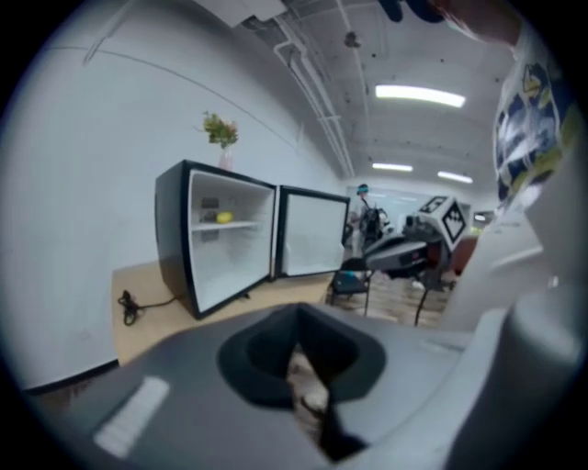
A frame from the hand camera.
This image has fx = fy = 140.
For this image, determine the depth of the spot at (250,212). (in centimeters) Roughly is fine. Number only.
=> 68
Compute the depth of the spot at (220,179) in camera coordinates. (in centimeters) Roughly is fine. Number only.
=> 38
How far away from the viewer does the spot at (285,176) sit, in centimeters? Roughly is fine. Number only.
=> 192
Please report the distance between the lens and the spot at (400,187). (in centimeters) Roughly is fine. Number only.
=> 368
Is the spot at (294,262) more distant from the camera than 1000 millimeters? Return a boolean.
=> False
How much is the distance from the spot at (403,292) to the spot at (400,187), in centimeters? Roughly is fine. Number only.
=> 343
